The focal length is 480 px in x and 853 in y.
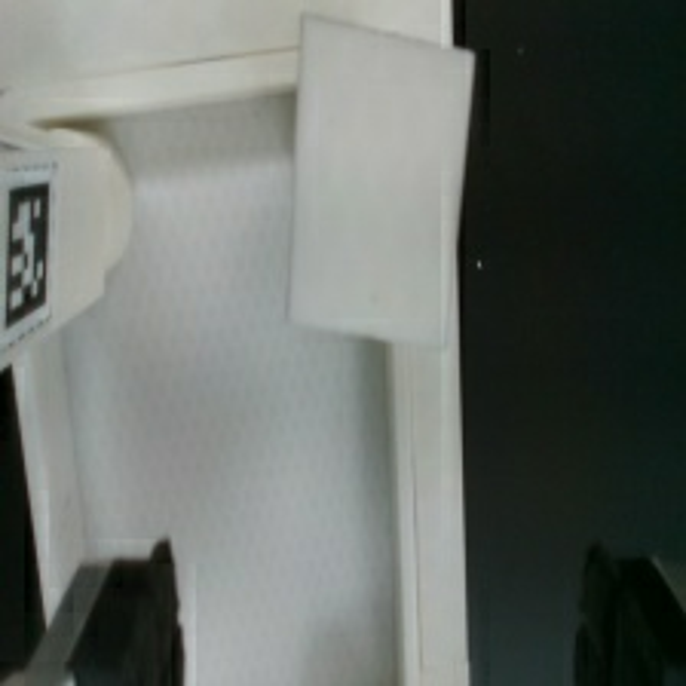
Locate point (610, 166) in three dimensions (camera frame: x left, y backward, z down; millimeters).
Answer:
(-123, -227, -45)

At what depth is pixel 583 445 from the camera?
0.242 m

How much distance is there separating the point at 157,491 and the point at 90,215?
0.084 metres

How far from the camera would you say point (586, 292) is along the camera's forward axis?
0.764 ft

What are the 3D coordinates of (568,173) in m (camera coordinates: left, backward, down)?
(-0.102, -0.225, -0.043)

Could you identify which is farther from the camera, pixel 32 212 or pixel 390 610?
pixel 390 610

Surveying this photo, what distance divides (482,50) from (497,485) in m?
0.117

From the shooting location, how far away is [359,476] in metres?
0.230

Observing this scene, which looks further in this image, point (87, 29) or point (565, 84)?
point (565, 84)

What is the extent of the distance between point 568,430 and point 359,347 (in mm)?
107

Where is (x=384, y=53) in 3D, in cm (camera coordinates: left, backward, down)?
(-0.7, -8.9, -2.9)

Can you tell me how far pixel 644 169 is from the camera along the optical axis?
0.749 ft

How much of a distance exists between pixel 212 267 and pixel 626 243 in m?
0.193

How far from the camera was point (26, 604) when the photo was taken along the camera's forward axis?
223 mm

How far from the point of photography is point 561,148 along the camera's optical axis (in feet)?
0.733

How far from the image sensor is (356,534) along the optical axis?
0.764 ft

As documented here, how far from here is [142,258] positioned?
209 millimetres

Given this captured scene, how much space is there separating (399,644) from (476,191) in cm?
12.5

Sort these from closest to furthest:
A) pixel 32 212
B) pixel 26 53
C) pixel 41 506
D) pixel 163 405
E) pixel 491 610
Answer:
pixel 32 212 < pixel 26 53 < pixel 41 506 < pixel 163 405 < pixel 491 610

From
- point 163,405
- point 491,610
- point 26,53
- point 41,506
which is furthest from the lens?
point 491,610

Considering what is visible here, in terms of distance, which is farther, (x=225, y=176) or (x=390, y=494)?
(x=390, y=494)

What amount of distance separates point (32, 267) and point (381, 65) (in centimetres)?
10.7

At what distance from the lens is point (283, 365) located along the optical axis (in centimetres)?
22.0
